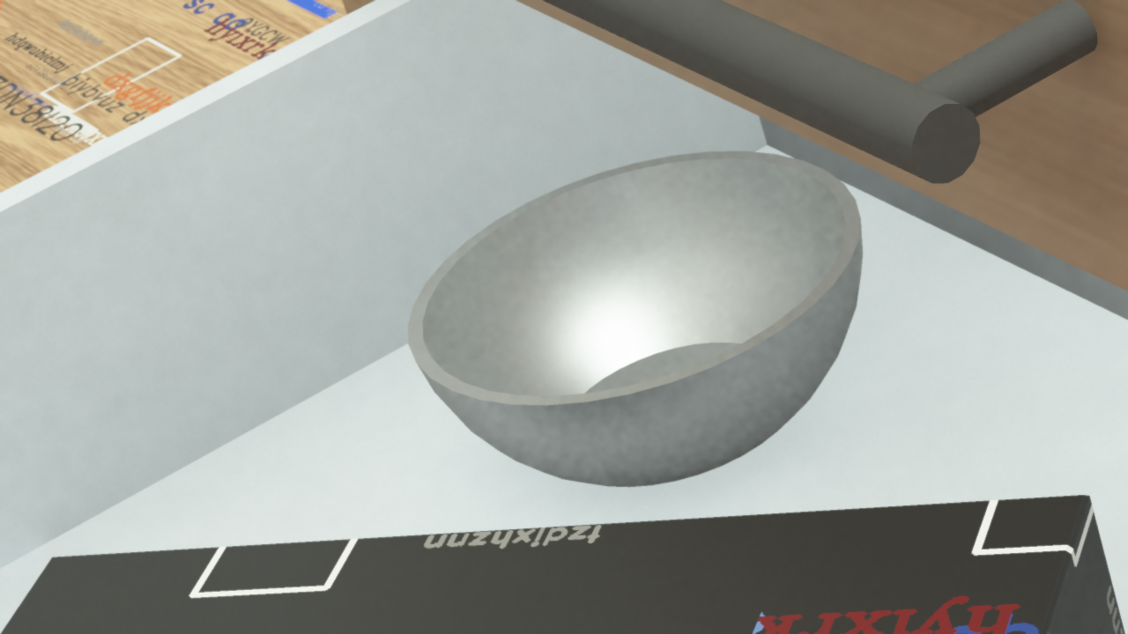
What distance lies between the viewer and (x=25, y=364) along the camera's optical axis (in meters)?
0.745

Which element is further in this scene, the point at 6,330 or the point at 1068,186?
the point at 6,330

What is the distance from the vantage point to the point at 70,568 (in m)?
0.671

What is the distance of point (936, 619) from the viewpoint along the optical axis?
1.908 ft

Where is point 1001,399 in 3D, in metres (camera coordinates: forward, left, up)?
(0.704, -0.083, -0.016)

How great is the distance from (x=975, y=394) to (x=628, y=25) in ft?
0.628

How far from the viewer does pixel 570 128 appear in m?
0.793

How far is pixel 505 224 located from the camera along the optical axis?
0.744 metres

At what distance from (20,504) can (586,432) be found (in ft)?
0.451

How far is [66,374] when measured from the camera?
75.0 centimetres

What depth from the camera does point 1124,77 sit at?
0.496m

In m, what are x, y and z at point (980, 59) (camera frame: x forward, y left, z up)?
(0.491, -0.055, 0.034)

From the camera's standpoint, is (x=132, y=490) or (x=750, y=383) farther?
(x=132, y=490)

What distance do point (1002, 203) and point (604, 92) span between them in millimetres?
258

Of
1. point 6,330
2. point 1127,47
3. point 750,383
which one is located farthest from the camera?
point 6,330

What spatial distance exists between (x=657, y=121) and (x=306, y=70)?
0.287ft

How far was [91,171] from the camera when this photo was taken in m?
0.739

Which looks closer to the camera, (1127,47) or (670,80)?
(1127,47)

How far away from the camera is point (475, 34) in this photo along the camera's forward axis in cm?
77.4

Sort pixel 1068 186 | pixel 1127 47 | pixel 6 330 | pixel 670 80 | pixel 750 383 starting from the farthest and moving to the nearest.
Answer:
pixel 670 80 > pixel 6 330 > pixel 750 383 > pixel 1068 186 > pixel 1127 47

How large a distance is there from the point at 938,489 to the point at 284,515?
0.139 m

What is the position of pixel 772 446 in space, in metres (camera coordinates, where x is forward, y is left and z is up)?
(0.713, -0.040, -0.025)

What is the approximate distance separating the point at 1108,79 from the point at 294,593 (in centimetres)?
20.2
